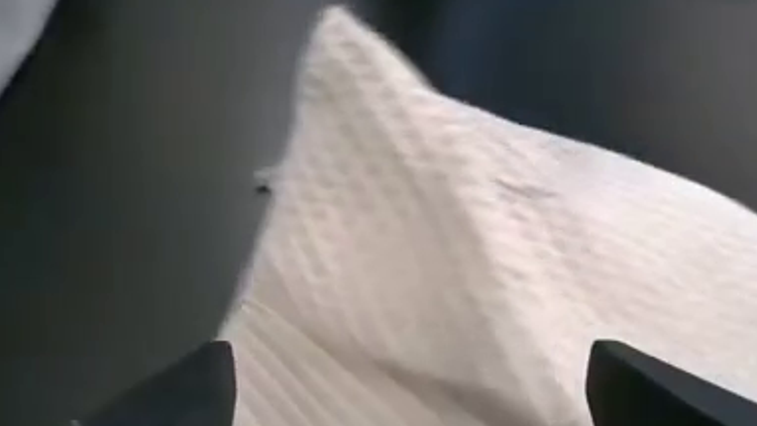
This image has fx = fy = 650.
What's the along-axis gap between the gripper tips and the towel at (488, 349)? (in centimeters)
7.9 centimeters more.
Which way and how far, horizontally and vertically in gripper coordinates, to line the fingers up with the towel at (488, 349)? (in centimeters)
It's 2.7 centimeters to the right and 3.5 centimeters down in the gripper's frame.
